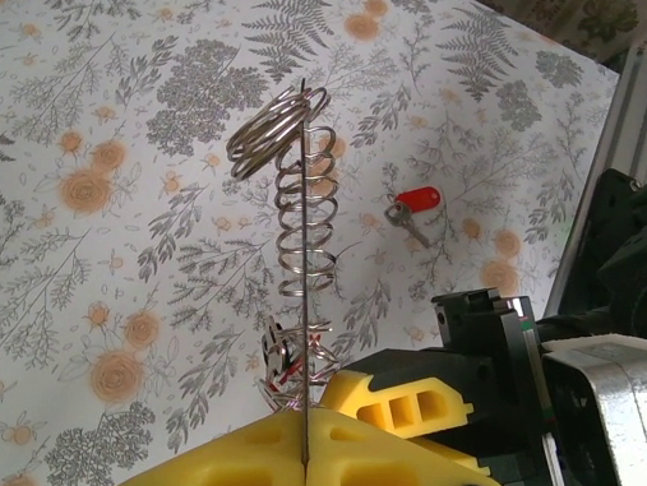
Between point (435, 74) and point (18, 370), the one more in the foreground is point (18, 370).
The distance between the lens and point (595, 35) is 67.7 centimetres.
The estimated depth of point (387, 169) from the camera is 52.0 centimetres.
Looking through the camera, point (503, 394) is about 19.6 centimetres away.
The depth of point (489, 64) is 60.9 centimetres.
